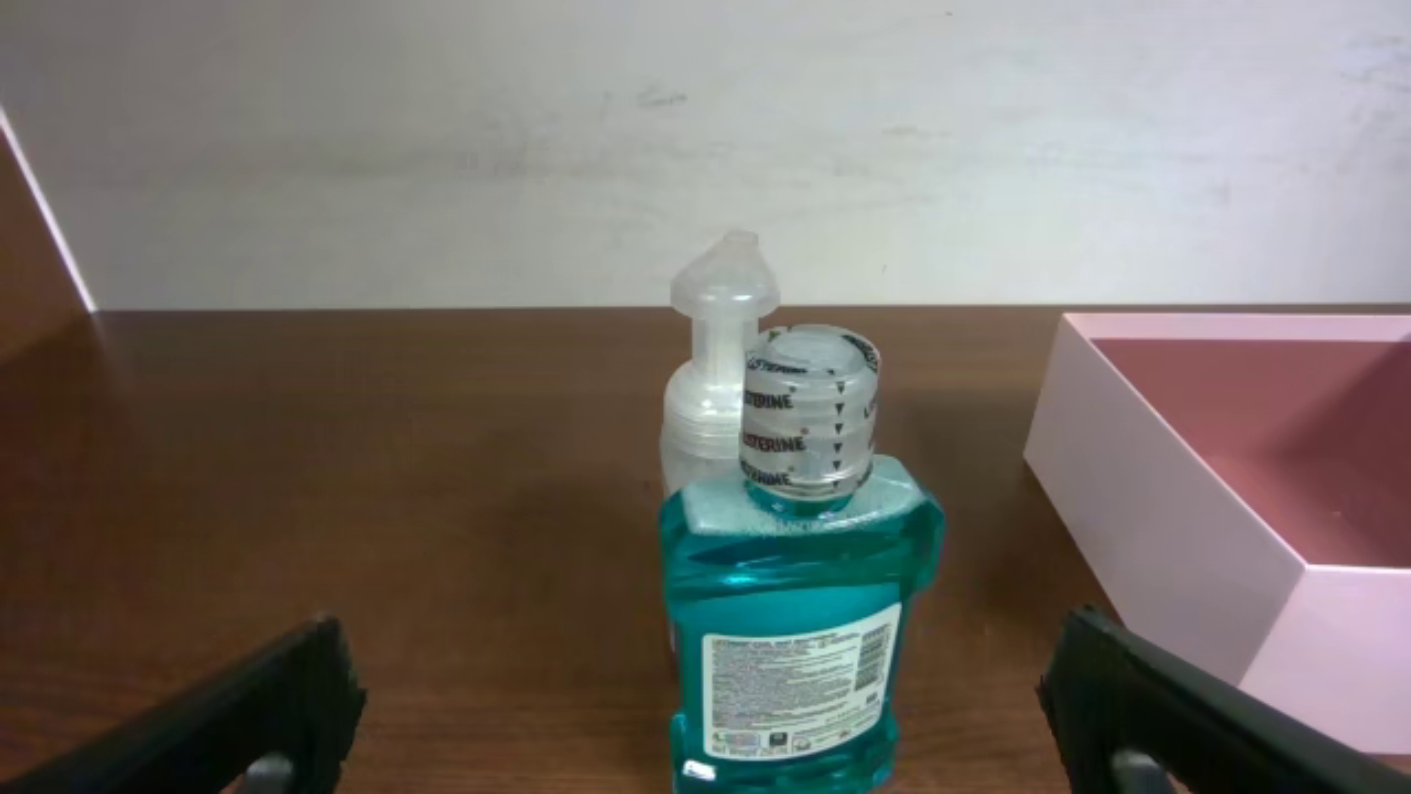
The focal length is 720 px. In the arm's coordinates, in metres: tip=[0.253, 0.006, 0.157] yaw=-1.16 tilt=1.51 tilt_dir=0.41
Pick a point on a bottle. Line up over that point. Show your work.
Bottle: at (801, 541)
Where the gripper would land: below the image
Gap right in the image: about 0.023 m
Gap up in the image: about 0.068 m
Image right, in the arm's axes = (cos(yaw), sin(yaw)) = (cos(-1.16), sin(-1.16)) = (0.399, -0.917)
Image up, in the arm's axes = (-sin(yaw), cos(yaw)) = (0.917, 0.399)
Move = gap right * image right + gap up * image up = 0.023 * (0.399, -0.917) + 0.068 * (0.917, 0.399) = (0.072, 0.006) m
Target = tip + move = (0.253, 0.006) + (0.072, 0.006) = (0.325, 0.012) m
Length of the move = sqrt(0.072^2 + 0.006^2) = 0.072 m
Lined up before the move (within 0.02 m)? 0.072 >= 0.02, so no
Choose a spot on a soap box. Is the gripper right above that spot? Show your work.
Soap box: at (1226, 440)
Where the gripper would land: below the image
Gap right in the image: about 0.303 m
Gap up in the image: about 0.284 m
Image right, in the arm's axes = (cos(yaw), sin(yaw)) = (cos(-1.16), sin(-1.16)) = (0.399, -0.917)
Image up, in the arm's axes = (-sin(yaw), cos(yaw)) = (0.917, 0.399)
Move = gap right * image right + gap up * image up = 0.303 * (0.399, -0.917) + 0.284 * (0.917, 0.399) = (0.381, -0.165) m
Target = tip + move = (0.253, 0.006) + (0.381, -0.165) = (0.634, -0.159) m
Length of the move = sqrt(0.381^2 + (-0.165)^2) = 0.415 m
Lined up (within 0.02 m)? 0.415 >= 0.02, so no
